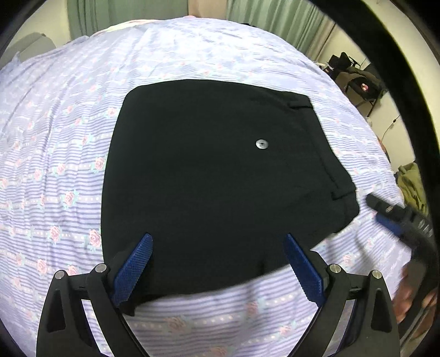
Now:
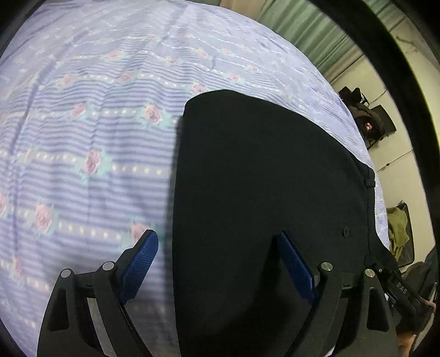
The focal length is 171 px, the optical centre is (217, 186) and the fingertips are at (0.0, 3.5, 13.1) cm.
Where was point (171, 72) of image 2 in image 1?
[122, 87]
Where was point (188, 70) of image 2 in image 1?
[132, 83]
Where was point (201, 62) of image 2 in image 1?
[141, 75]
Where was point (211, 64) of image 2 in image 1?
[149, 74]
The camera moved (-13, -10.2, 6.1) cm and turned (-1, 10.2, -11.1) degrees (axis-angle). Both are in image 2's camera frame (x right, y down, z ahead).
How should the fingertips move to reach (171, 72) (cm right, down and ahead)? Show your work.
In image 1: (122, 87)
Lens distortion: too large to triangulate
Depth by eye ~ 14.9 cm
Right of the camera ~ -5.0 cm
Down from the camera ~ -12.3 cm
From the fingertips = (right, down, depth) - fingertips = (-5.0, -12.3, 14.9) - (0.0, 3.5, 13.1) = (-5.0, -15.8, 1.8) cm
Is that point where the fingertips would close? no
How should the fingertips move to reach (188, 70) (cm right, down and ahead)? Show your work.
In image 1: (132, 83)
Lens distortion: too large to triangulate
Depth by eye ~ 16.0 cm
Right of the camera ~ -3.4 cm
Down from the camera ~ -13.2 cm
From the fingertips = (right, down, depth) - fingertips = (-3.4, -13.2, 16.0) - (0.0, 3.5, 13.1) = (-3.4, -16.7, 2.9) cm
Is that point where the fingertips would close? no
